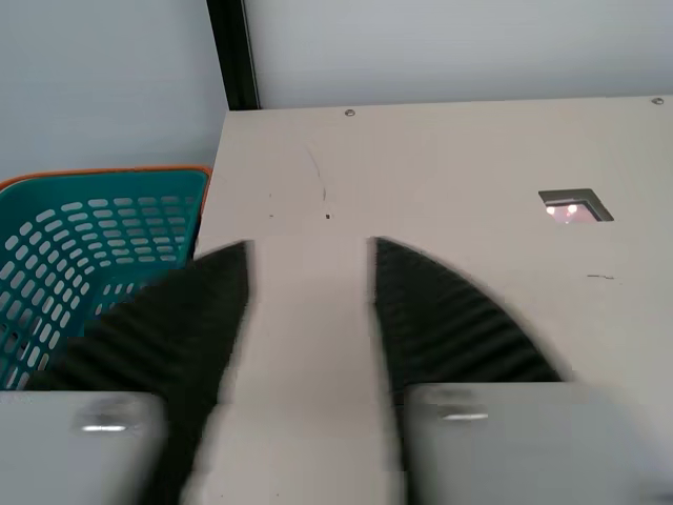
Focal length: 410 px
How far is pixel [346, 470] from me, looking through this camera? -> Approximately 26.2 centimeters.
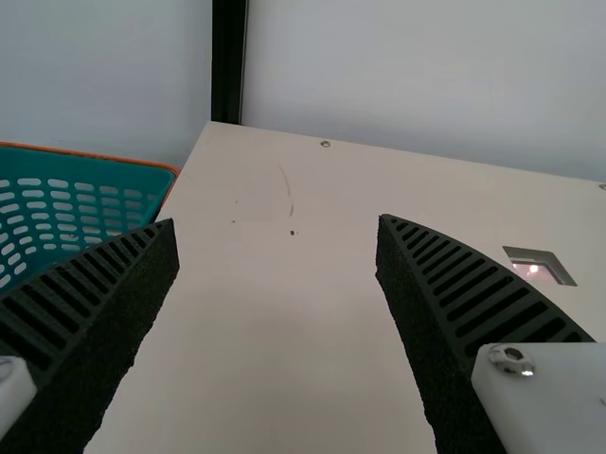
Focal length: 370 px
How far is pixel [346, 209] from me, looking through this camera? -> Approximately 40.6 centimeters.
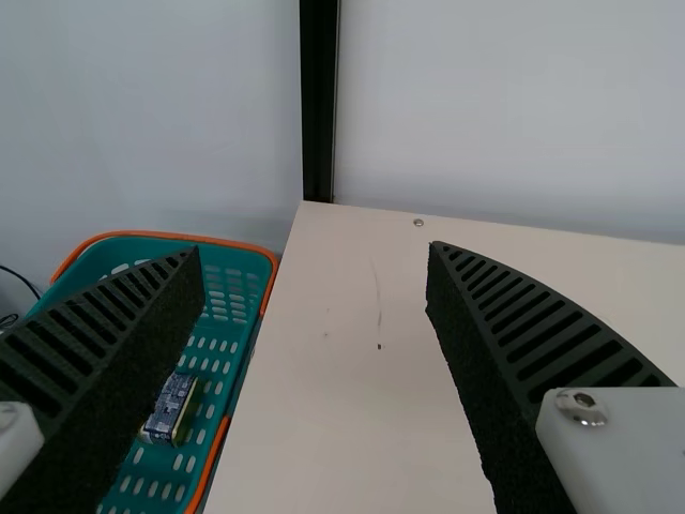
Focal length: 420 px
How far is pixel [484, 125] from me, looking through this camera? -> Approximately 52.8 centimeters.
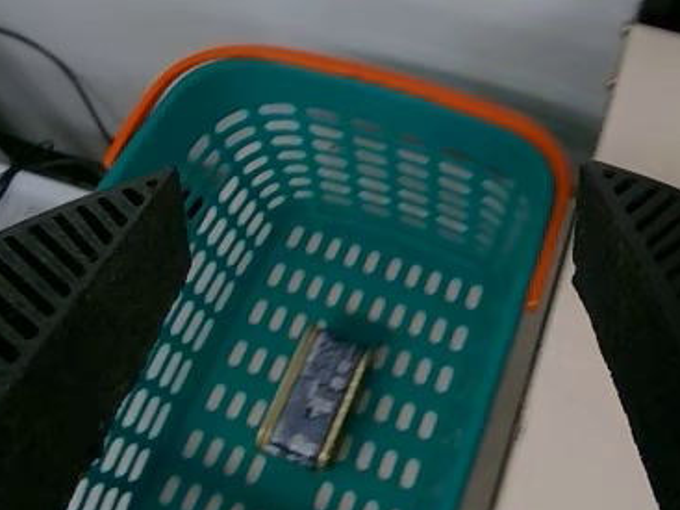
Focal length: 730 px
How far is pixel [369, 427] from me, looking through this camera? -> Approximately 57.6 centimeters.
